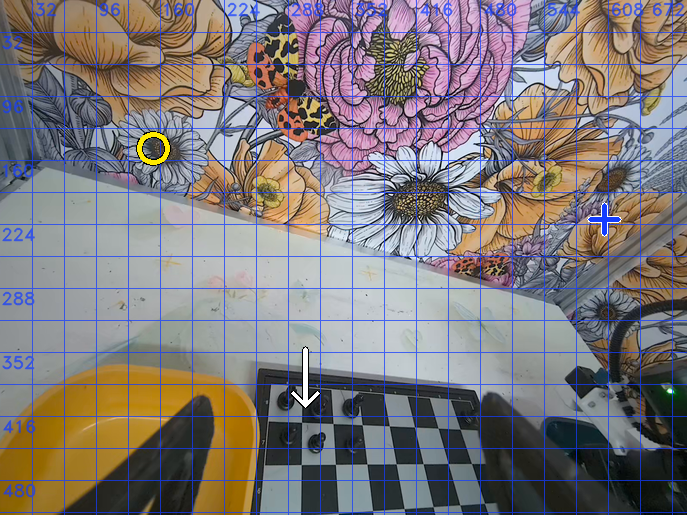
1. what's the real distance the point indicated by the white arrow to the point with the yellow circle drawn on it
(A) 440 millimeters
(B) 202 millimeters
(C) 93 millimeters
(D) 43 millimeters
A
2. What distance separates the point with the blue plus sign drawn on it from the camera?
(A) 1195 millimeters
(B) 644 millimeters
B
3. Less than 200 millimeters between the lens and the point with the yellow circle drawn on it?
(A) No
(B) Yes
A
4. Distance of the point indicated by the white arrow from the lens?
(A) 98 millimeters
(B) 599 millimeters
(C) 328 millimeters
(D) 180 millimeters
C
